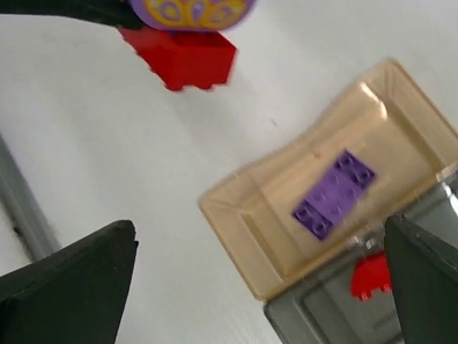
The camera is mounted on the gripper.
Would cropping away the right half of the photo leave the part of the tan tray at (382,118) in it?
No.

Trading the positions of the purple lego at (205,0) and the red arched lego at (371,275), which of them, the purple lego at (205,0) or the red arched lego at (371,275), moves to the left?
The red arched lego.

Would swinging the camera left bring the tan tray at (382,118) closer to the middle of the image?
No.

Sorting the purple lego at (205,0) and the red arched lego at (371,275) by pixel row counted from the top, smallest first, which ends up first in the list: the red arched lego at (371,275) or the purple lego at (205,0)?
The purple lego.

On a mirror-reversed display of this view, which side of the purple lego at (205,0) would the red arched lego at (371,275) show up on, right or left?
Left.

